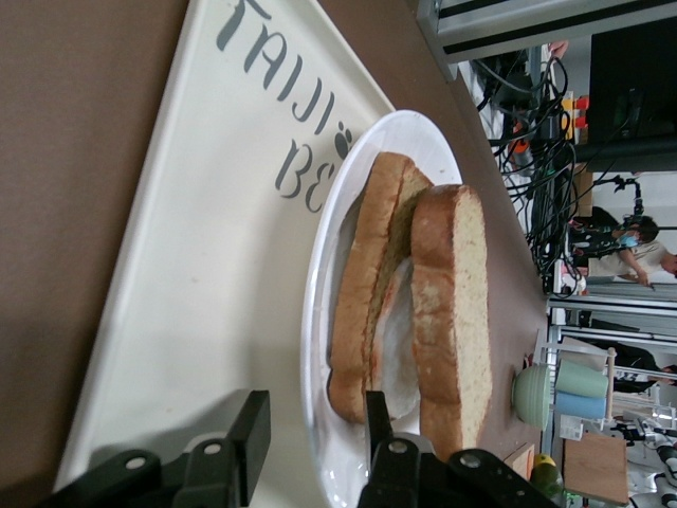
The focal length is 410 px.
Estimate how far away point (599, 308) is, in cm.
128.4
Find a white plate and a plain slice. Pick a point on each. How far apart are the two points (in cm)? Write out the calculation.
White plate: pixel (407, 132), depth ~ 21.8 cm
Plain slice: pixel (396, 184), depth ~ 18.9 cm
Difference in the image plane ~ 3.4 cm
Depth difference = 21.8 - 18.9 = 2.9 cm
Distance = sqrt(difference in the image plane**2 + depth difference**2) = sqrt(3.4**2 + 2.9**2) = 4.5 cm
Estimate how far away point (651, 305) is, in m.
1.222
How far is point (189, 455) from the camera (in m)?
0.114
